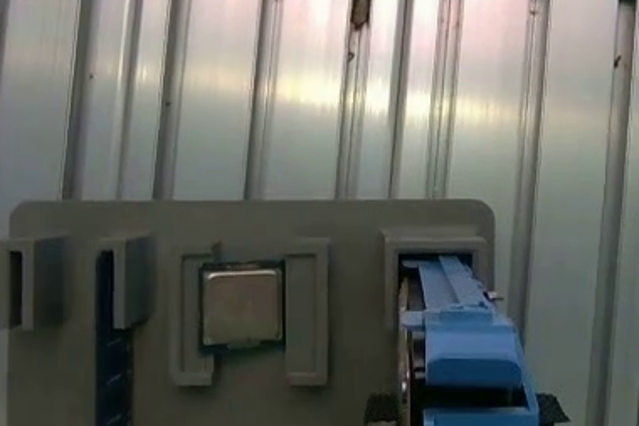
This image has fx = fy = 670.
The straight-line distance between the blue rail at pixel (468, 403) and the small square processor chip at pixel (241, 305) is 167 mm.
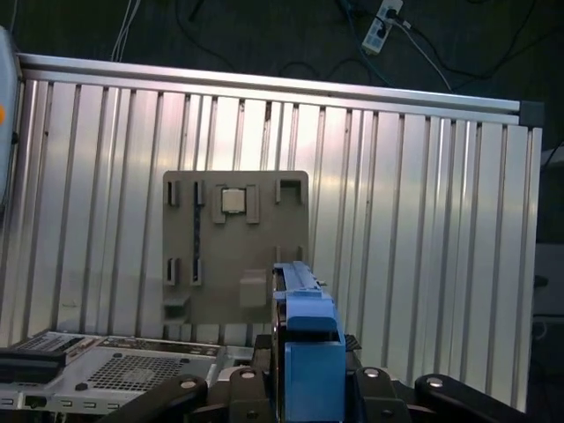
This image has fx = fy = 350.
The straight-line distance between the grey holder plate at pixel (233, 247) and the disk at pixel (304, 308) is 378 mm.
